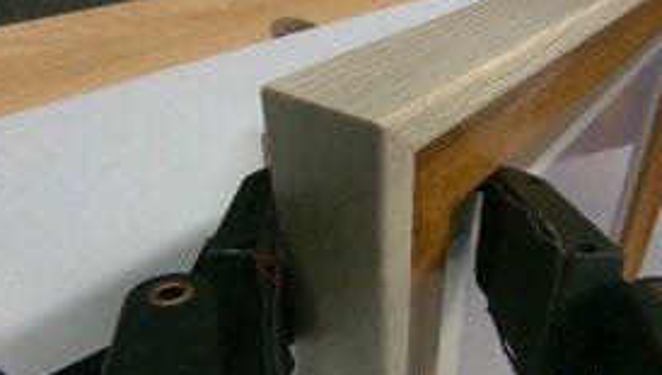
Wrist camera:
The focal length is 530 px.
Need the farther of the spot at (291, 168) and the spot at (93, 18) from the camera.
(1) the spot at (93, 18)
(2) the spot at (291, 168)
1
Checking: how far is the spot at (619, 223) from my camera right now?
(1) 33 inches
(2) 5 inches
(3) 17 inches
(4) 9 inches
4
What is the distance between the camera and the spot at (559, 32)? A rough figure will do.
4 inches
The spot at (221, 342) from the spot at (27, 359), distance?
(1) 7 inches
(2) 15 inches
1
camera to the spot at (228, 281) distance pls
(1) 2 inches
(2) 3 inches
(3) 5 inches
(4) 7 inches
2
distance the spot at (291, 168) and the spot at (619, 223)
(1) 17 inches
(2) 38 inches
(3) 8 inches
3
how far past the spot at (221, 342) is the spot at (27, 359), depth-wise
(1) 10 inches
(2) 17 inches
(3) 6 inches
3
Quick check: how far is the spot at (228, 281) from the spot at (559, 32)?
(1) 3 inches
(2) 5 inches
1
